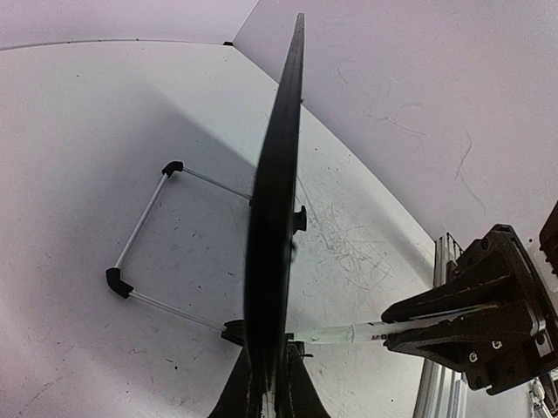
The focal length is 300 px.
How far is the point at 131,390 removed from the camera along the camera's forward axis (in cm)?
15.7

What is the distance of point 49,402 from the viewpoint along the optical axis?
11.9 centimetres

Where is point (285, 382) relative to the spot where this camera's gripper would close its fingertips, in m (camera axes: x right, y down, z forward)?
(0.003, -0.004, -0.024)

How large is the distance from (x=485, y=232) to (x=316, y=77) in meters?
0.558

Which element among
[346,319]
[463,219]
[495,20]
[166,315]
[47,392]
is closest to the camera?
[47,392]

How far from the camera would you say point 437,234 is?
2.108ft

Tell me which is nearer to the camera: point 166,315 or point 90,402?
point 90,402

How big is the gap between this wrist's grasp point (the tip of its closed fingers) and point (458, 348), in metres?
0.125

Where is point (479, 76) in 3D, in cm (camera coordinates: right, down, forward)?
(44.6, -27.4, 49.0)

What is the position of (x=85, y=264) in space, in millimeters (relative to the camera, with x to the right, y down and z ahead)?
(-143, 47, 194)

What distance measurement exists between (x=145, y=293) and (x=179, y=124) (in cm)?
23.5

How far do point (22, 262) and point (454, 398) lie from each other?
20.28 inches

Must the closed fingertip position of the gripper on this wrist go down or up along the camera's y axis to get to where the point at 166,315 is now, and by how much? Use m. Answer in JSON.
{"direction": "down", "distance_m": 0.035}

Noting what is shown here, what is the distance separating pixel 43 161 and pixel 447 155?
712 mm

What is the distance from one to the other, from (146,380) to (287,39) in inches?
29.64

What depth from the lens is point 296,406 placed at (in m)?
0.058

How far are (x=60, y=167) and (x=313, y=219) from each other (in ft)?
1.024

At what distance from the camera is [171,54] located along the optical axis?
1.607 ft

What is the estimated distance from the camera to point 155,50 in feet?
1.536

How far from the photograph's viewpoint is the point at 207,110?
16.85 inches

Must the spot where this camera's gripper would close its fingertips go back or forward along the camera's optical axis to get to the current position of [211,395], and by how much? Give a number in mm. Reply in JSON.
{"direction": "forward", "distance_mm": 91}

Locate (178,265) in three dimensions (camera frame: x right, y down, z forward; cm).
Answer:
(-8.0, 5.3, 24.3)

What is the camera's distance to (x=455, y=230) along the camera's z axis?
2.032ft

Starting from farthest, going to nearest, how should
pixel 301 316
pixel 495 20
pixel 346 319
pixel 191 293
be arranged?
pixel 495 20 → pixel 346 319 → pixel 301 316 → pixel 191 293

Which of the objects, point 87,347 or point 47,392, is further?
point 87,347

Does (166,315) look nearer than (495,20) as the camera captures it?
Yes

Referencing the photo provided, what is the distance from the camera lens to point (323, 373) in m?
0.251
